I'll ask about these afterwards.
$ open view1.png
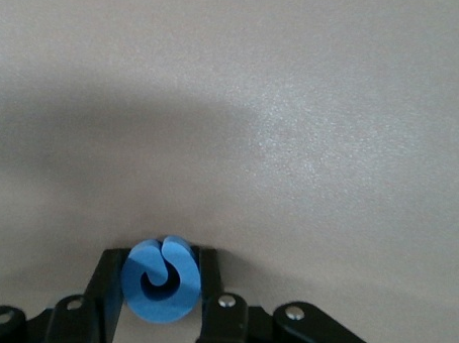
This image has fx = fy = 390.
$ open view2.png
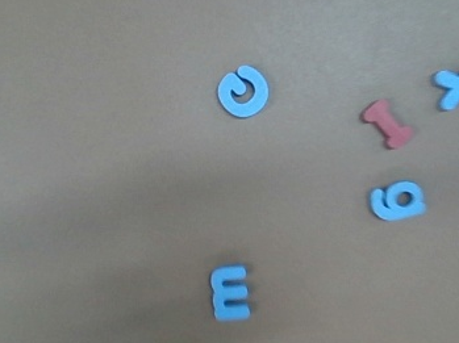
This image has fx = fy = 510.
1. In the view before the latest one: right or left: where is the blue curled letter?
Left.
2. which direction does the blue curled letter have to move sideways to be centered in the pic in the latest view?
Left.
